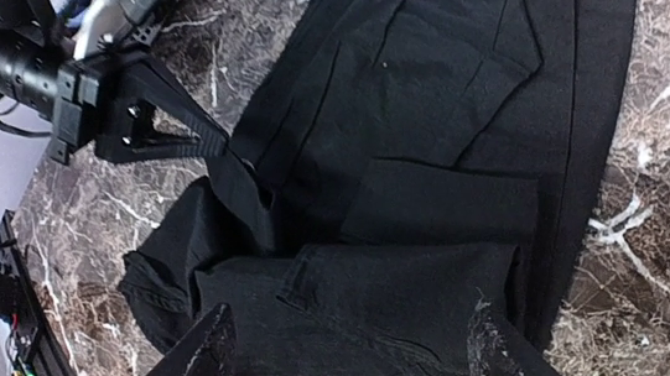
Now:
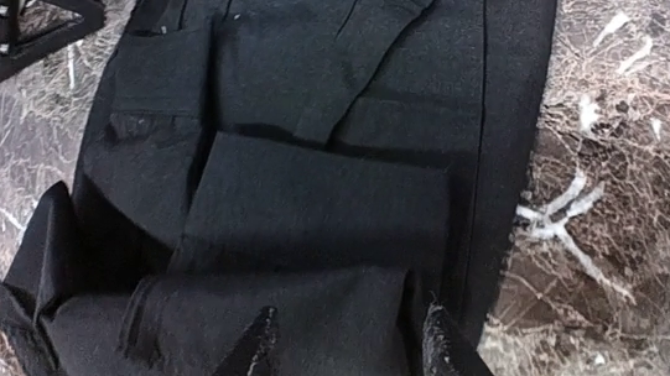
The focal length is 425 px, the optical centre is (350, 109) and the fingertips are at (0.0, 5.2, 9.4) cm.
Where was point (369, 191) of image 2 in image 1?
[484, 199]
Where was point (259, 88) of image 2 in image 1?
[402, 121]
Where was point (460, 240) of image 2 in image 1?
[547, 239]
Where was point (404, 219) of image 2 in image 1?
[509, 219]
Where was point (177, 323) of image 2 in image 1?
[335, 275]
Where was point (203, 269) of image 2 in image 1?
[359, 240]
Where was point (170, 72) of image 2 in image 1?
[324, 102]
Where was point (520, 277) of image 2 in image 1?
[588, 272]
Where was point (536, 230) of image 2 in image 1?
[602, 237]
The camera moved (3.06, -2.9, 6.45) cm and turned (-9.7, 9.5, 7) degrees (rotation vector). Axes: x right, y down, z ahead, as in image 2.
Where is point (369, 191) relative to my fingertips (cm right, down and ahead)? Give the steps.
Same point in image 1: (484, 199)
Lens distortion: small
Corrected for the turn = (484, 199) rotated by (9.7, -9.5, -7) degrees = (413, 112)
Shift in y = 112 - 191 = -79 px
Pixels from centre = 112 - 109 = 3 px
Depth = (focal length * move down - pixels from centre * move ahead) / shift = (425 * (-2.9) - 3 * 6.45) / (-79) = (-1232.5 - 19.35) / (-79) = -1251.85 / (-79) = 15.8 cm
Right of the camera = (x - centre x) * depth / focal length = (369 - 350) * 15.8 / 425 = 0.7 cm
Down from the camera = (y - centre y) * depth / focal length = (191 - 109) * 15.8 / 425 = 3.0 cm
Offset = (right, down, depth) - fingertips = (0.7, 3.0, 15.8) - (0.0, 5.2, 9.4) = (0.7, -2.2, 6.4) cm
Between the fingers? no
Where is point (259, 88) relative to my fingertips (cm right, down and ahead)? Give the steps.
Same point in image 1: (402, 121)
Lens distortion: small
Corrected for the turn = (402, 121) rotated by (9.7, -9.5, -7) degrees = (328, 47)
Shift in x = 328 - 259 = 69 px
Pixels from centre = 328 - 350 = -22 px
Depth = (focal length * move right - pixels from centre * move ahead) / shift = (425 * 3.06 - (-22) * 6.45) / 69 = (1300.5 - (-141.9)) / 69 = 1442.4 / 69 = 20.9 cm
Right of the camera = (x - centre x) * depth / focal length = (259 - 350) * 20.9 / 425 = -4.5 cm
Down from the camera = (y - centre y) * depth / focal length = (88 - 109) * 20.9 / 425 = -1.0 cm
Offset = (right, down, depth) - fingertips = (-4.5, -1.0, 20.9) - (0.0, 5.2, 9.4) = (-4.5, -6.2, 11.5) cm
Between the fingers? no
